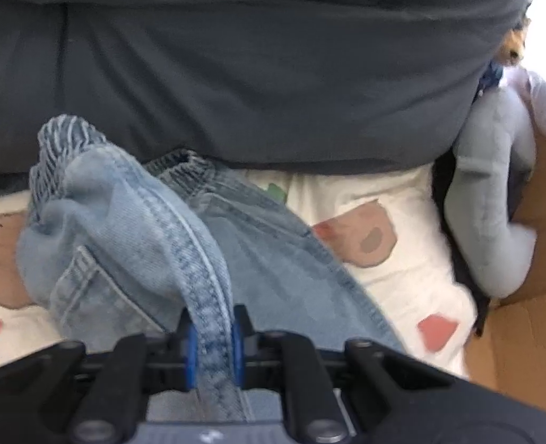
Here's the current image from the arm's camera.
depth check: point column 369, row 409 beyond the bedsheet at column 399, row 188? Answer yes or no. no
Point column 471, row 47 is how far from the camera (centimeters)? Around 32.9 cm.
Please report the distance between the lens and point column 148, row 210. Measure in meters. About 0.137 m from the camera.
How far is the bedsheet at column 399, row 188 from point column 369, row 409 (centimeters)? Close to 44.1 cm.
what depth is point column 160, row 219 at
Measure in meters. Maybe 0.137 m.
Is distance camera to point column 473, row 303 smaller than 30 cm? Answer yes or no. no
